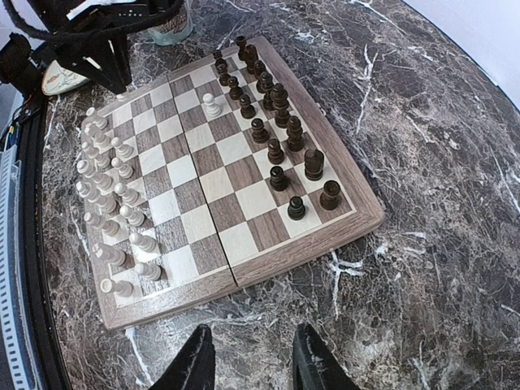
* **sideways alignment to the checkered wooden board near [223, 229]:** 2.7 cm left
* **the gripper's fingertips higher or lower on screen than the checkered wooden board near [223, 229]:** lower
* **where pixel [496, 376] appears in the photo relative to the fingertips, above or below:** below
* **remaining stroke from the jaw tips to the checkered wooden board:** 14.8 cm
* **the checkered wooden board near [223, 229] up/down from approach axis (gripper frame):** 4.7 cm down
